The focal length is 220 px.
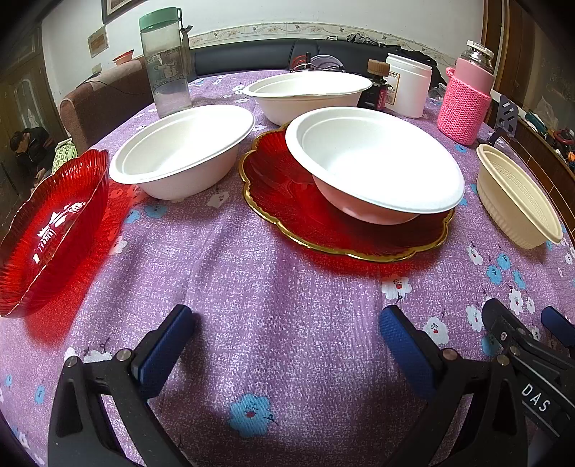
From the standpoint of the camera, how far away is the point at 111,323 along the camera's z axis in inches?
3.90

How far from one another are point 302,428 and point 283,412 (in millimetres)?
13

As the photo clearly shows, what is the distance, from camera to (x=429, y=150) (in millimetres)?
143

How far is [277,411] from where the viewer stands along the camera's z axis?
8.0 centimetres

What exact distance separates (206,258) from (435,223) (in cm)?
15.2

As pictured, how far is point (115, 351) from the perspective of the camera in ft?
0.292

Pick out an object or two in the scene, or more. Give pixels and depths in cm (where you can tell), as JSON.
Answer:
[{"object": "dark small bottle", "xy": [377, 89], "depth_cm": 24.2}, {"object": "white jar", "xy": [410, 89], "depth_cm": 25.0}, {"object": "green-lidded water bottle", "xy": [165, 61]}, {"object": "white bowl", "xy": [373, 161], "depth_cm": 17.3}, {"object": "red glass bowl", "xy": [50, 230]}, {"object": "gold-rimmed red plate", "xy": [305, 223], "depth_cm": 14.5}]

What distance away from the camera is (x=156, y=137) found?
0.586 feet

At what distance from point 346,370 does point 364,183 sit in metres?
0.135

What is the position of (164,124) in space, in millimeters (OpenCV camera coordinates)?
(-130, -124, 181)

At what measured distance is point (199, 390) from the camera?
0.276ft

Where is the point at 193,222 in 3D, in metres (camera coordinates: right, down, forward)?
(-0.067, -0.014, 0.149)

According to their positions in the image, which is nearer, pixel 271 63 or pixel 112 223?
pixel 112 223

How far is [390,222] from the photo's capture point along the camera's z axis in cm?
12.9

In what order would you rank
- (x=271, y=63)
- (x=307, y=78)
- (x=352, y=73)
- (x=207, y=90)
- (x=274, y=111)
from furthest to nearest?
(x=271, y=63) → (x=207, y=90) → (x=352, y=73) → (x=307, y=78) → (x=274, y=111)

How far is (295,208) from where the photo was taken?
0.507 feet

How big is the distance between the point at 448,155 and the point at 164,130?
0.265 metres

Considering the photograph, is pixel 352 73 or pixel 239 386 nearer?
pixel 239 386
